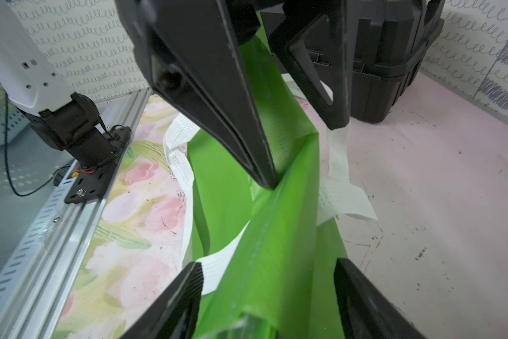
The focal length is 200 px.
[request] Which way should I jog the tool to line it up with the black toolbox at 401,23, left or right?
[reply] right
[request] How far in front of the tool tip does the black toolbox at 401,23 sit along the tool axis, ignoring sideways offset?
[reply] 24.8 cm
